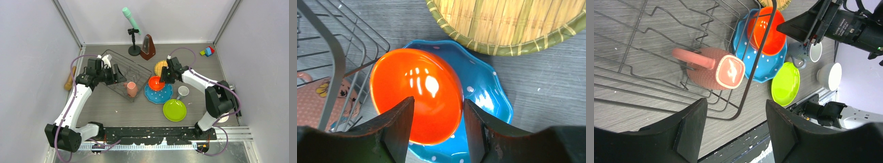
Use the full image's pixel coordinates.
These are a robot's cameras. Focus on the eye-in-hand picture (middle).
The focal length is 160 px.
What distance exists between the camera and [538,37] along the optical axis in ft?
0.484

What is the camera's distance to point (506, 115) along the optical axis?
0.592 feet

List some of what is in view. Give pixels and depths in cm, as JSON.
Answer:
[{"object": "orange bowl", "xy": [420, 87], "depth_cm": 19.4}]

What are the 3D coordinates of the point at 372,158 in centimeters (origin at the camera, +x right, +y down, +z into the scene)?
(-2.8, 3.1, 6.2)

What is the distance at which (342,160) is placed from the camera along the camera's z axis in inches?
1.88

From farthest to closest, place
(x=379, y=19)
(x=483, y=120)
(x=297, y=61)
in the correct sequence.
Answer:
(x=297, y=61) → (x=379, y=19) → (x=483, y=120)

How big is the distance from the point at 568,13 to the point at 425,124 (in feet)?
0.586

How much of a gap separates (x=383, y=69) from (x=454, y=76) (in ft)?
0.266

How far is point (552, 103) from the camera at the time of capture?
178 mm

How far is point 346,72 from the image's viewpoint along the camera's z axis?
0.294 meters

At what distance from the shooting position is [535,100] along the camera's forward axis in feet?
0.604

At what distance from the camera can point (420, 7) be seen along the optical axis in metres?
0.200

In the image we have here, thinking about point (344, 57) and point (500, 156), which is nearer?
point (500, 156)

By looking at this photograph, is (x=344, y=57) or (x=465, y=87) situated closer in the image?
(x=344, y=57)

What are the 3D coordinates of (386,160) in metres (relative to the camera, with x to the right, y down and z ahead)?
(-0.027, 0.039, 0.076)

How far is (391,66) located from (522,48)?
5.44 inches

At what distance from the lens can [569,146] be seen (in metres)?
0.033

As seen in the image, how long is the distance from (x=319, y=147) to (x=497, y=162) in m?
0.062
